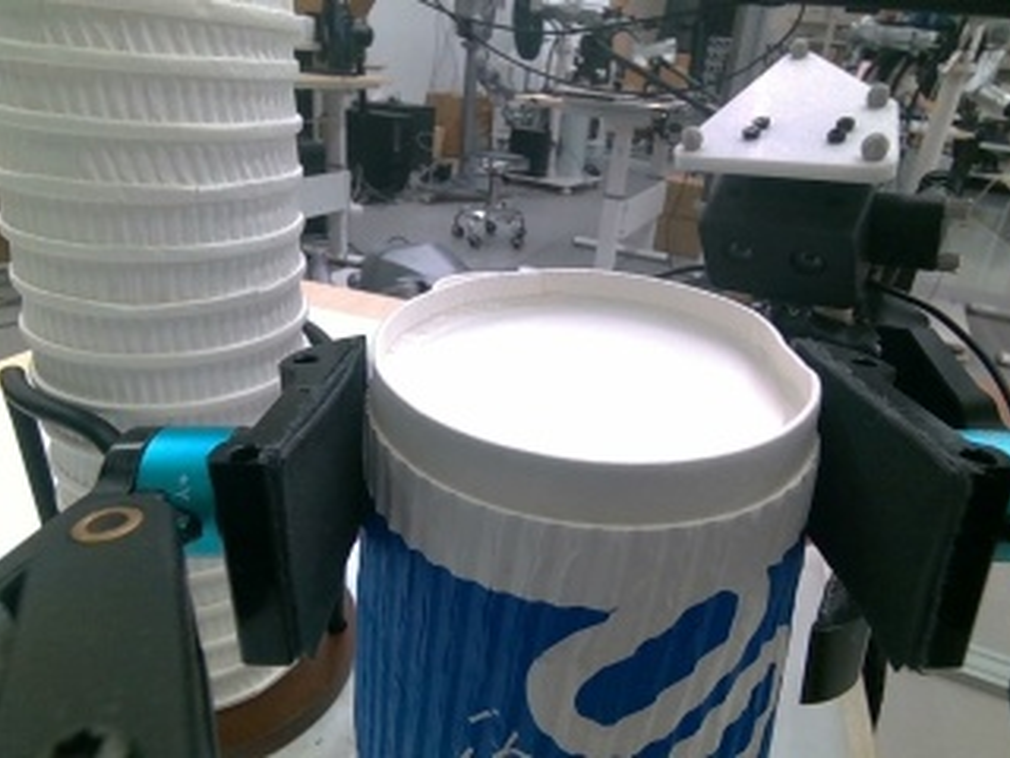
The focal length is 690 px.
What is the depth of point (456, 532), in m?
0.076
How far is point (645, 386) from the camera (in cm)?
9.2
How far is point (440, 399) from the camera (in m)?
0.086
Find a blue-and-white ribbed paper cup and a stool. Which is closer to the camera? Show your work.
Blue-and-white ribbed paper cup: pixel (613, 472), depth: about 7.0 cm
Stool: pixel (484, 216), depth: about 345.8 cm
Depths: 7.0 < 345.8
Closer: blue-and-white ribbed paper cup
